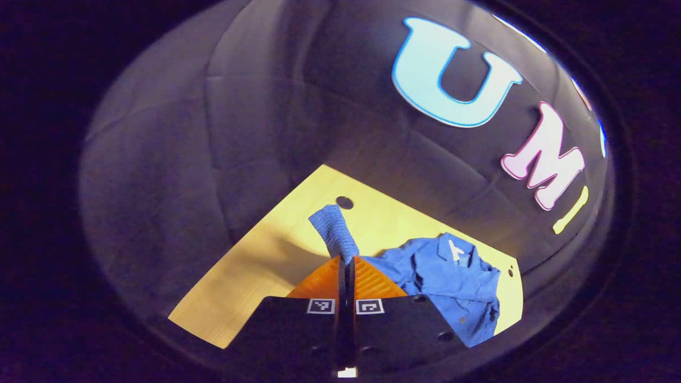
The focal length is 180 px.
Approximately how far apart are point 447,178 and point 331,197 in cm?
35.9

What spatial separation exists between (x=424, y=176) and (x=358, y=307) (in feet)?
1.66

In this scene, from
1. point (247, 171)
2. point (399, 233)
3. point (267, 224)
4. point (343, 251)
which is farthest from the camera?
point (247, 171)

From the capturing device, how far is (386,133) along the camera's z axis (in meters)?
0.46

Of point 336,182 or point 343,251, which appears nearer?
point 343,251

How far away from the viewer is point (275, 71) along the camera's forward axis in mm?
391

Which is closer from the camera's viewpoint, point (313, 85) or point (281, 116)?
point (313, 85)

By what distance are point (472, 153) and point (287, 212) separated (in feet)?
1.73

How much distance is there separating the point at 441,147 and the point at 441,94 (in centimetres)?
16.4

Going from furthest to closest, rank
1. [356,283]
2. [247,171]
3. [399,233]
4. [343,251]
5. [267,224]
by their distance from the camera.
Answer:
[247,171] → [399,233] → [267,224] → [343,251] → [356,283]

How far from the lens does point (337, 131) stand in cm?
52.3

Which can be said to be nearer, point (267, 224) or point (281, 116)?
point (267, 224)

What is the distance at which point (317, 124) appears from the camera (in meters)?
0.53

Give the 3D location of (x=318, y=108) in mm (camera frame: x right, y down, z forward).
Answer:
(-69, -285, 486)

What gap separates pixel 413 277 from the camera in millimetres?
357

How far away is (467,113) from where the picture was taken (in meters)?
0.31

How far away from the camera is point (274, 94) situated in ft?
1.49

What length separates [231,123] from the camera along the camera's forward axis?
429 mm

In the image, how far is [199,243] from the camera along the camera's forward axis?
0.51 metres

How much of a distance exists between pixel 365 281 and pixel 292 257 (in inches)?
11.43

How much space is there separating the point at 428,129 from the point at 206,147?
2.070ft

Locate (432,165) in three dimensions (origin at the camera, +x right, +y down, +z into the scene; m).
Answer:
(0.264, -0.085, 0.460)

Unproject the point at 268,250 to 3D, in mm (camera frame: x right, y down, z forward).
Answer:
(-155, 144, 344)
